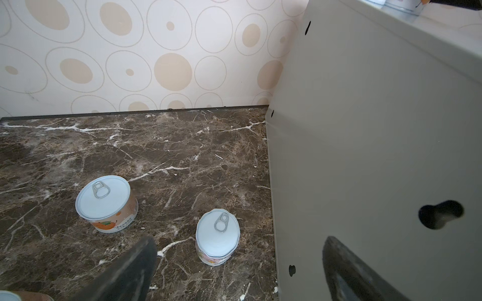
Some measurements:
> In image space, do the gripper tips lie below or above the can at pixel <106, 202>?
Below.
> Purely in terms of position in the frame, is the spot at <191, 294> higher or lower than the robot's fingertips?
Lower.
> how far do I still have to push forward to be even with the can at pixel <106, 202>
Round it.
Around 6 inches.
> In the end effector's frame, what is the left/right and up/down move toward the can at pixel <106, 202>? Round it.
Left 8 inches; down 4 inches.
